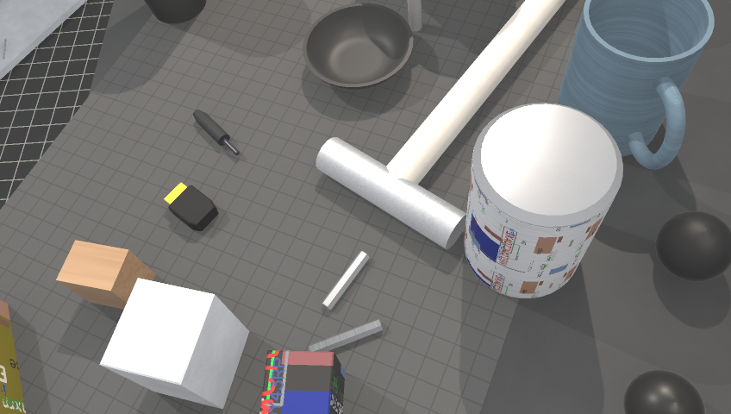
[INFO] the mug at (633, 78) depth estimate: 35.1 cm
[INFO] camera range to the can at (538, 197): 29.1 cm
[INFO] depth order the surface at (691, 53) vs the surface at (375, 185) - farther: the surface at (375, 185)
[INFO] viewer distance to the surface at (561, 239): 30.0 cm
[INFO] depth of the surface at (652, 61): 33.7 cm
